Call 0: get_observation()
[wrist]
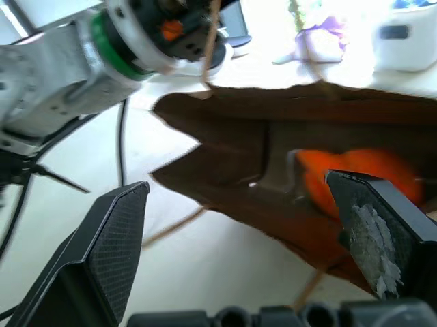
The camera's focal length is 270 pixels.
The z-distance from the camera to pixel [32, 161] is 22.2 cm.
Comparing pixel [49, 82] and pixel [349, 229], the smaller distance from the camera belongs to pixel [349, 229].
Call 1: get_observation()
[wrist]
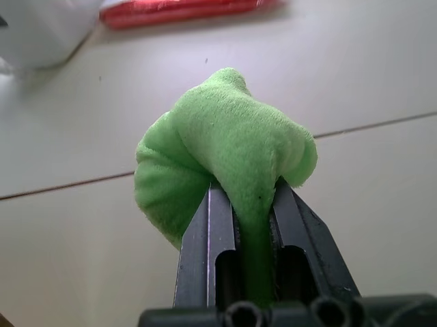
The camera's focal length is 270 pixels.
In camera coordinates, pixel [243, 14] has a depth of 28.4 cm.
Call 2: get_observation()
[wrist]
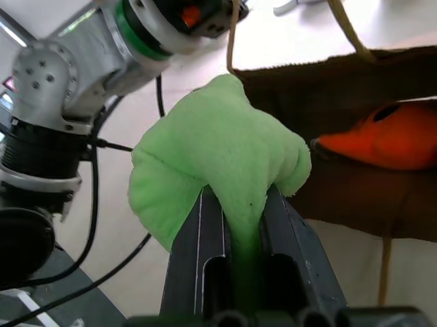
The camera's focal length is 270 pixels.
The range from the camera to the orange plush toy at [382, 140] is 20.5 cm.
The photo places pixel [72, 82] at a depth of 19.6 cm.
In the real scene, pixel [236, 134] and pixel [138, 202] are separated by 5.4 cm, point to point.
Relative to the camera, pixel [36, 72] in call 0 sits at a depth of 17.4 cm.
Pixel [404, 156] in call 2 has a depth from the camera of 19.9 cm.
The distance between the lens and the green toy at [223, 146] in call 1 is 8.1 cm.
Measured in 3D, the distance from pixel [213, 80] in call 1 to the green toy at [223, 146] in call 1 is 4.7 cm.
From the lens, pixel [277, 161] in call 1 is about 7.8 cm away.
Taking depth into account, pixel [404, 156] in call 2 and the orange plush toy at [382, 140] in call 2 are 1.9 cm apart.
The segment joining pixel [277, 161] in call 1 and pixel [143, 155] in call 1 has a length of 5.8 cm.
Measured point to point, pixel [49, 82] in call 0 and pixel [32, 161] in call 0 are 8.2 cm apart.
